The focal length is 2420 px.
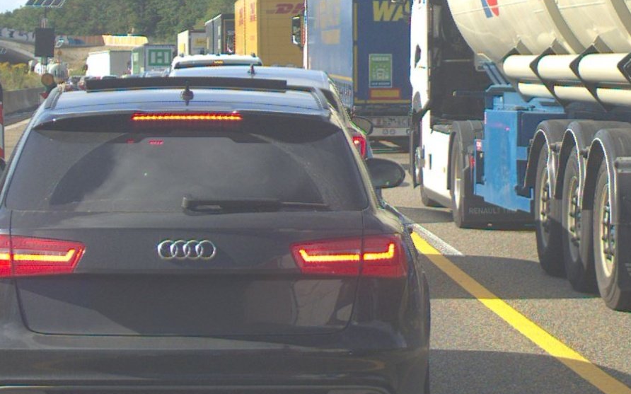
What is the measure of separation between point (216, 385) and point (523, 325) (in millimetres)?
6629

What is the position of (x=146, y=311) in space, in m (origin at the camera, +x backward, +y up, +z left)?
(-8.52, -0.40, 0.59)

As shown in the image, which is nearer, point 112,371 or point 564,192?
point 112,371

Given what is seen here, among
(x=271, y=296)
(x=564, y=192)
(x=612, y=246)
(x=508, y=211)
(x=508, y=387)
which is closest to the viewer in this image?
(x=271, y=296)

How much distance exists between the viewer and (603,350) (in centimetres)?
1339

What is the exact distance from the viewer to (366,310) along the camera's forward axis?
28.0ft

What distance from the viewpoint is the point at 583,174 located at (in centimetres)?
1724

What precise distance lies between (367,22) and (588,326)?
28.3 metres

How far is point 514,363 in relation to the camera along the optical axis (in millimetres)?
12769

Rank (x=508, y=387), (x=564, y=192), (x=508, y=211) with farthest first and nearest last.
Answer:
(x=508, y=211) → (x=564, y=192) → (x=508, y=387)

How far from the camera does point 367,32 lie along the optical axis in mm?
42757

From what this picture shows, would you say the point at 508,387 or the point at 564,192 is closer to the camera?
the point at 508,387

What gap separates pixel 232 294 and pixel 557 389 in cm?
359

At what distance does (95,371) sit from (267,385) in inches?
23.7

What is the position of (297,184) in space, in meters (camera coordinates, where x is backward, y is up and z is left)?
(-8.63, 0.04, 0.06)

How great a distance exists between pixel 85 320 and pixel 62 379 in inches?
8.6

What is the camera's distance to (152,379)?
27.8 ft

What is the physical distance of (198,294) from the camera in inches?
333

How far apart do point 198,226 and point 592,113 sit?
12085mm

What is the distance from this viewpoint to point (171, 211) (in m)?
8.50

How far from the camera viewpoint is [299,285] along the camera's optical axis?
8.51 metres

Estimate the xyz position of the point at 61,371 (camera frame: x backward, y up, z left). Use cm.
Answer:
(-839, -60, 88)
